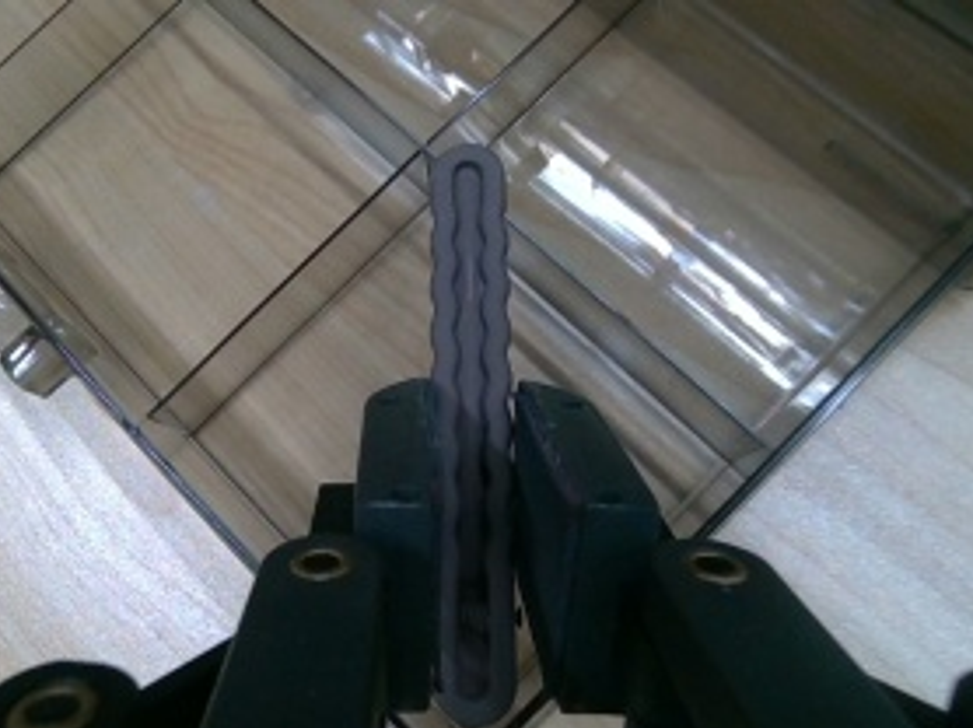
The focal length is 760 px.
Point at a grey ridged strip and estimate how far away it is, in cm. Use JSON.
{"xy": [467, 183], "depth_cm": 10.0}
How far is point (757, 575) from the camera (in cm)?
6.9
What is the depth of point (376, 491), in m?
0.076
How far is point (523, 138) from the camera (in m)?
0.148
